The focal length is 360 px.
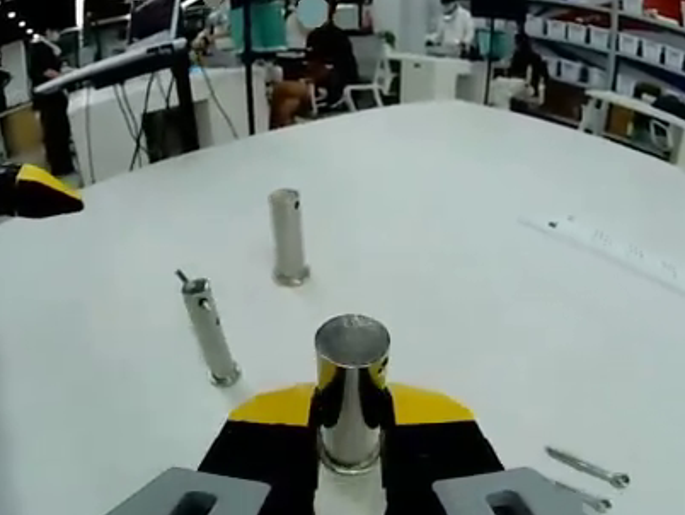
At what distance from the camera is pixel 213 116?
73.54 inches

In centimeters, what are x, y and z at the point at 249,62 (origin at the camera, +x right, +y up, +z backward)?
(-45.8, 95.7, -155.1)

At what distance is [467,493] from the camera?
5.3 centimetres

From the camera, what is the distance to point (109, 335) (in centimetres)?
20.0

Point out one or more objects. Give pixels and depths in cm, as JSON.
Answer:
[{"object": "unpinned metal pin", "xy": [348, 358], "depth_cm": 9.3}]

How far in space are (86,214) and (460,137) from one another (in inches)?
23.06

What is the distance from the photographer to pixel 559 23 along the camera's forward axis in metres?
3.55

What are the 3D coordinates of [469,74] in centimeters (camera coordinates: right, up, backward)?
(136.3, 190.5, -328.8)

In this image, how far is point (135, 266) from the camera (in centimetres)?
26.3

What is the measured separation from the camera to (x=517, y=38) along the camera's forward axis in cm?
402.4

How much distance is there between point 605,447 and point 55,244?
47.5 centimetres

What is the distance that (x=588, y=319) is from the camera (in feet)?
0.69

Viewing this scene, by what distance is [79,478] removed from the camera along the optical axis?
4.54 inches

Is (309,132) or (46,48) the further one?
(46,48)

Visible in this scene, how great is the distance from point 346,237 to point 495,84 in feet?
13.17

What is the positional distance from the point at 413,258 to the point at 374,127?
420 mm

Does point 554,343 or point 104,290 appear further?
point 104,290

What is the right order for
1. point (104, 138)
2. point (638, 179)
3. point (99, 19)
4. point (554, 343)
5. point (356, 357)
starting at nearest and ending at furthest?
point (356, 357) → point (554, 343) → point (638, 179) → point (104, 138) → point (99, 19)
